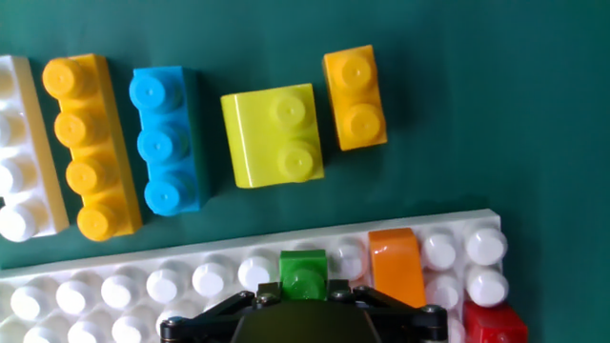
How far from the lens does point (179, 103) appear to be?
27.8cm

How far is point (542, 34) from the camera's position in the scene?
31.0 cm

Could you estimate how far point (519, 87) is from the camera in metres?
0.317

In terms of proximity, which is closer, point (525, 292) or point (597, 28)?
point (597, 28)

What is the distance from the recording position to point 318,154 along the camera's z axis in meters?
0.285

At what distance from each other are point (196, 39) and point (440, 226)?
0.221m

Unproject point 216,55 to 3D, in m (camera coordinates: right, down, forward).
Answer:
(-0.066, -0.088, 0.311)

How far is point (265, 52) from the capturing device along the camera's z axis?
311 mm

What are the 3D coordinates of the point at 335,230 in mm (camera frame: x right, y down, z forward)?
(20, 40, 328)

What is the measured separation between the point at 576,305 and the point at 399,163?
188mm

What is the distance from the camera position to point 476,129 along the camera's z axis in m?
0.322

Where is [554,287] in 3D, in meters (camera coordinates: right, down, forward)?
(0.197, 0.088, 0.347)

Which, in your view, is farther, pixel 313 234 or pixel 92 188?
pixel 313 234

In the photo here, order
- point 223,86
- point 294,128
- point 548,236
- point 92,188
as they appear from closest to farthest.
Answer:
point 294,128 → point 92,188 → point 223,86 → point 548,236

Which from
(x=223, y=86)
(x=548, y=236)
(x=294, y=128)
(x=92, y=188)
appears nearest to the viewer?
(x=294, y=128)

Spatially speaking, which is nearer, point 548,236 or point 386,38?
point 386,38

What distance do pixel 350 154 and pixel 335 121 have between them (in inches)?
1.32

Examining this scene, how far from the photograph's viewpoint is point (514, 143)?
32.4 centimetres

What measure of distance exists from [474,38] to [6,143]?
333 mm

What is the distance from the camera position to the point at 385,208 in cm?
33.3

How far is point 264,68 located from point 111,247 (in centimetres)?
18.2

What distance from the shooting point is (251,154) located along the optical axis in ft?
0.941
